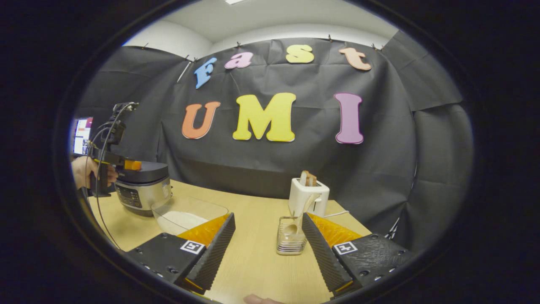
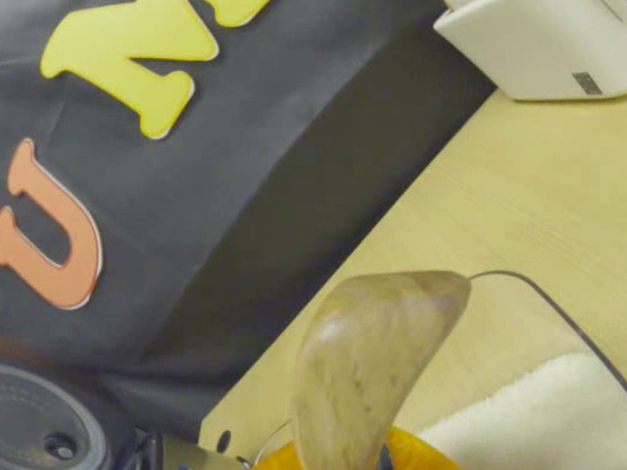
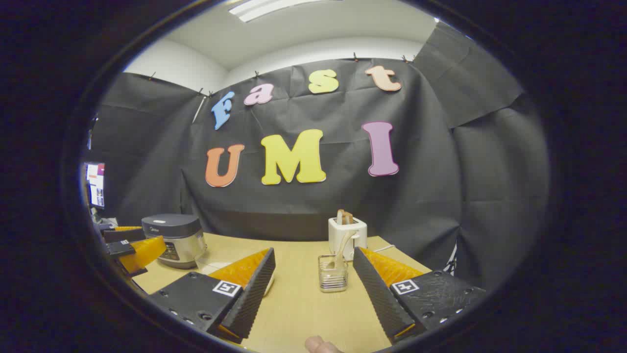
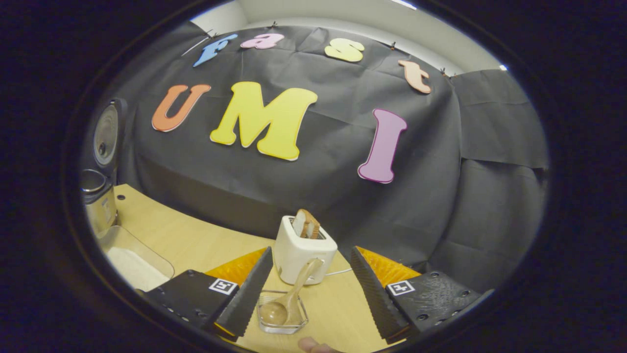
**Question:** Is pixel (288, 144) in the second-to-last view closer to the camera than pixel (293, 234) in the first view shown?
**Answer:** No

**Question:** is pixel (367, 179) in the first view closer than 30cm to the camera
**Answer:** No

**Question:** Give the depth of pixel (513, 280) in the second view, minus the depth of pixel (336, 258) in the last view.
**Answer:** -27.2cm

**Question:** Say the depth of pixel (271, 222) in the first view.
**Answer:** 48.2cm

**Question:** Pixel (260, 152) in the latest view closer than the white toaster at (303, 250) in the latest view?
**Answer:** No

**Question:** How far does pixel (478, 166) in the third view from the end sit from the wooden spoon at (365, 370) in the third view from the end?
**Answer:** 46.5cm

